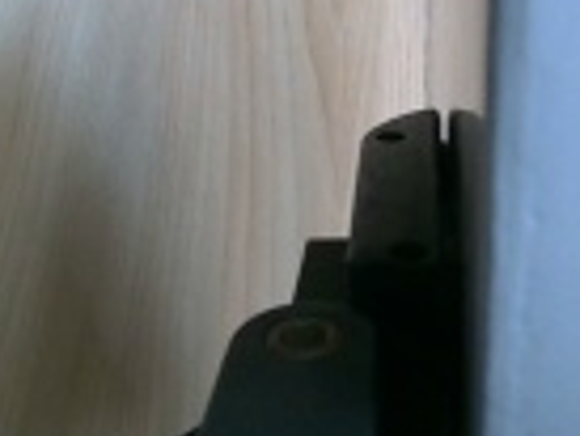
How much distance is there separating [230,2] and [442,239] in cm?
20.3

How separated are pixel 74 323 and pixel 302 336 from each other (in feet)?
0.493

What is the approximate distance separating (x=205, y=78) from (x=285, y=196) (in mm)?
47

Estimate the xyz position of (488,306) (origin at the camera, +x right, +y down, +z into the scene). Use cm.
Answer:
(1.2, 0.6, 5.7)

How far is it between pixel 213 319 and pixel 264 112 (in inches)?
2.56

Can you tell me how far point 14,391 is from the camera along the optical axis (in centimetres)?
20.5

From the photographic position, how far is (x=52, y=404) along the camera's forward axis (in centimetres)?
21.3

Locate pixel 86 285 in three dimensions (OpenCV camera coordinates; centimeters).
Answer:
(-4.5, 1.5, 22.2)

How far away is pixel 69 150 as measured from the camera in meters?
0.220

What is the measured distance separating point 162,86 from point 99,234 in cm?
4.5

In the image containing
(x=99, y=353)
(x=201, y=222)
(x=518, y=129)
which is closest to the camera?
(x=518, y=129)

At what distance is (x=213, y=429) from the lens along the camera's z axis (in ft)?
0.215

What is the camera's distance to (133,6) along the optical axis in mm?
240

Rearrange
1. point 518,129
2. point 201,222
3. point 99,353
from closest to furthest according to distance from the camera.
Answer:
point 518,129 → point 99,353 → point 201,222

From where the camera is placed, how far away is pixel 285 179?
11.29 inches

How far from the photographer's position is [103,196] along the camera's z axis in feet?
0.748

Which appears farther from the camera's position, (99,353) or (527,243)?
(99,353)

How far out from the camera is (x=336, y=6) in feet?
1.046

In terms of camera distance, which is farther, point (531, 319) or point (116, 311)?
point (116, 311)

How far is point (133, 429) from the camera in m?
0.231

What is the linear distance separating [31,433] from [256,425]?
15.4 cm

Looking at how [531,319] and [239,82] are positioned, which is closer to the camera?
[531,319]

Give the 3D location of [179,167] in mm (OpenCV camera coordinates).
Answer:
(-28, -14, 249)
